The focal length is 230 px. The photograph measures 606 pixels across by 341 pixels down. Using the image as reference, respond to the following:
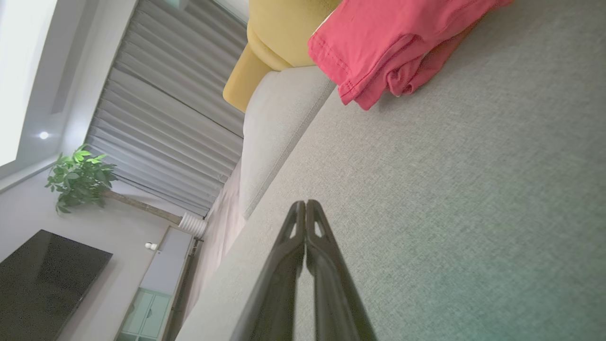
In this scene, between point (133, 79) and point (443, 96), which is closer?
point (443, 96)

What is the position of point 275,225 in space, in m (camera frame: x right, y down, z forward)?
(-0.039, 0.051, 0.328)

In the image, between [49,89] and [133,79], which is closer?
[49,89]

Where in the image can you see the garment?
(393, 42)

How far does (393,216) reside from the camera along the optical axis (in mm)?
178

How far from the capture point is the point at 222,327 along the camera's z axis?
1.087 ft

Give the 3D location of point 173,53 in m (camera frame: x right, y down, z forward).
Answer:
(-1.794, -1.871, 3.151)

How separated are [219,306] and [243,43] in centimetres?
378.0

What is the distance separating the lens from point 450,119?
0.173 metres

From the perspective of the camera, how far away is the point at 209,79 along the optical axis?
3408mm

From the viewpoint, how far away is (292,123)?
67.2cm

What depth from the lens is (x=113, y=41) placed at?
9.389 ft

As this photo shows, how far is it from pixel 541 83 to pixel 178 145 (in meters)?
4.150

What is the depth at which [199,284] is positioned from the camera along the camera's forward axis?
7.638 ft

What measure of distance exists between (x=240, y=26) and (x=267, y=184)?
3480mm

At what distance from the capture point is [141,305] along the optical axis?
2077 millimetres

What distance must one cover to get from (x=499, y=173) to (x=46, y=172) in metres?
4.500

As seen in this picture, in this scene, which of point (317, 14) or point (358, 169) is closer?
point (358, 169)
